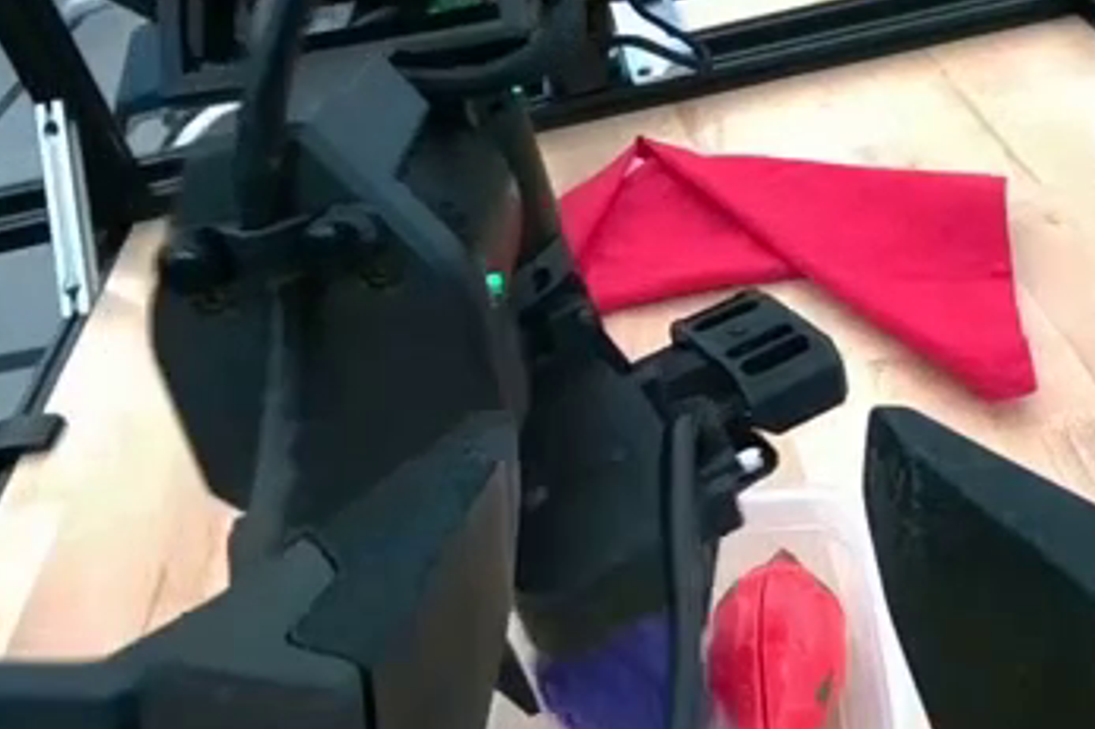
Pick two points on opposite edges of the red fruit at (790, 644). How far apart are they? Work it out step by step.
Actual size ≈ 5.4 cm
Endpoints: (723, 712), (834, 600)
Size in pixels = √((834 - 723)² + (712 - 600)²) = 158 px
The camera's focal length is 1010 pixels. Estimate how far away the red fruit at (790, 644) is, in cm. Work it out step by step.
Distance from the camera = focal length × actual size / size in pixels = 1010 × 5.4 / 158 = 34.5 cm
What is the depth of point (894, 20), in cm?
76.7
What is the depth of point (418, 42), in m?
0.203
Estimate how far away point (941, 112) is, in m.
0.678
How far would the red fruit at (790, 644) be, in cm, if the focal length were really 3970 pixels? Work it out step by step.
Distance from the camera = focal length × actual size / size in pixels = 3970 × 5.4 / 158 = 135.7 cm
